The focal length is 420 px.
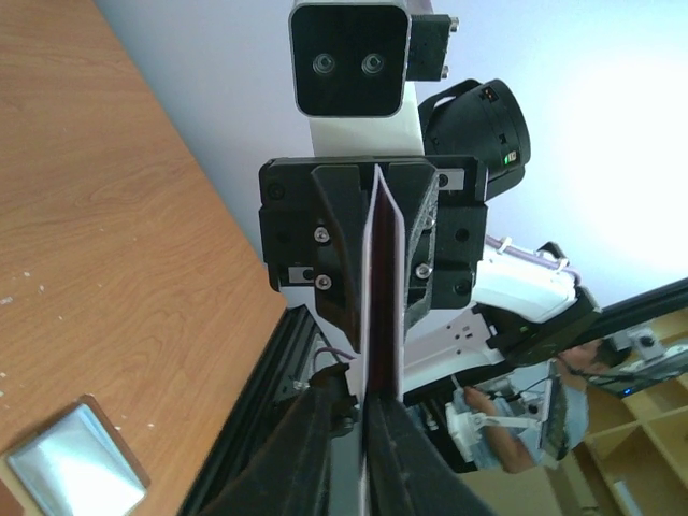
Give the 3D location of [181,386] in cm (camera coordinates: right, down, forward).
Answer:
(-19.0, 15.1, 49.8)

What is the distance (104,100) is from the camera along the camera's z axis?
23.93 inches

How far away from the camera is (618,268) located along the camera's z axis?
804mm

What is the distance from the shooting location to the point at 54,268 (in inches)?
16.39

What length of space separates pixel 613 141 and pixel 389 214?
81.0 centimetres

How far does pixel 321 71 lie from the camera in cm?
15.8

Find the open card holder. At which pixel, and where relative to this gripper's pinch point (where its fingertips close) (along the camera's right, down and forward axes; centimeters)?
[75, 466], offset (-21.7, 13.4, 24.4)

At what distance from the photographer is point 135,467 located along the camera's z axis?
1.290 feet

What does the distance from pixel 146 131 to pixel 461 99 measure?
0.58 m

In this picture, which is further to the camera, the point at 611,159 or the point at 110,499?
the point at 611,159

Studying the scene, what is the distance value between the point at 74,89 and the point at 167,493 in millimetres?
518

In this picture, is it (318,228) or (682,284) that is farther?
(682,284)

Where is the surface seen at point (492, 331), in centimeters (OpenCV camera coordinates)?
(18.2, 8.6, 50.1)

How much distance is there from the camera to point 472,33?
27.53 inches

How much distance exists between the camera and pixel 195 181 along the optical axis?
73.6cm

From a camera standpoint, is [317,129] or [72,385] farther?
[72,385]

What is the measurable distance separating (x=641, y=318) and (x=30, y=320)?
0.88m

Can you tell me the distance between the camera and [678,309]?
2.318 feet
